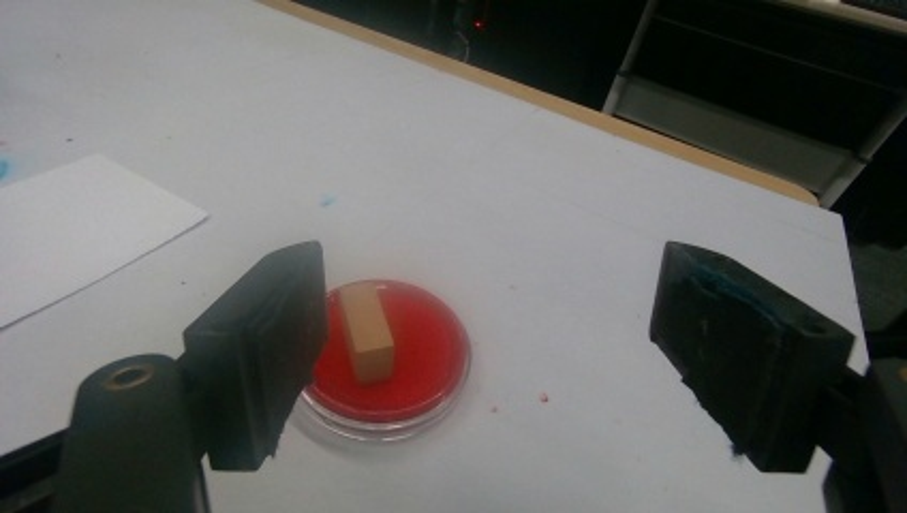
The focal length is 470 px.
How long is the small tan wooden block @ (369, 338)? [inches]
1.6 inches
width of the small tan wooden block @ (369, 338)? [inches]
0.7 inches
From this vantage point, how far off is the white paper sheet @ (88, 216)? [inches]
10.1 inches
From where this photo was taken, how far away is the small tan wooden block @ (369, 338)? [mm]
178 millimetres
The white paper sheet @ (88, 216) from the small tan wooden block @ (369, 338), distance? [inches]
7.6 inches
